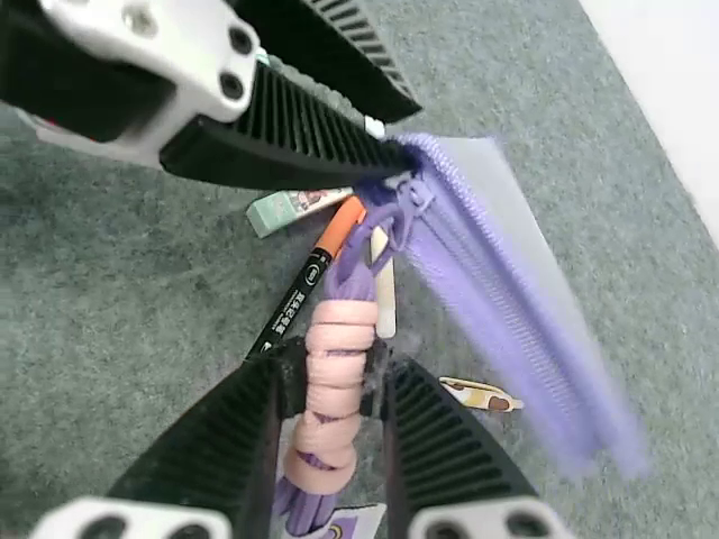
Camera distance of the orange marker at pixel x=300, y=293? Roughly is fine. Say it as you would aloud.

Two hundred fifty-seven millimetres.

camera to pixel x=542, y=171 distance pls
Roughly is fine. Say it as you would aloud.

Three hundred seventy-nine millimetres.

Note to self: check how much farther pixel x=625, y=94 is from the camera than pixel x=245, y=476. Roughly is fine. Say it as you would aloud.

Three hundred seventy-two millimetres.

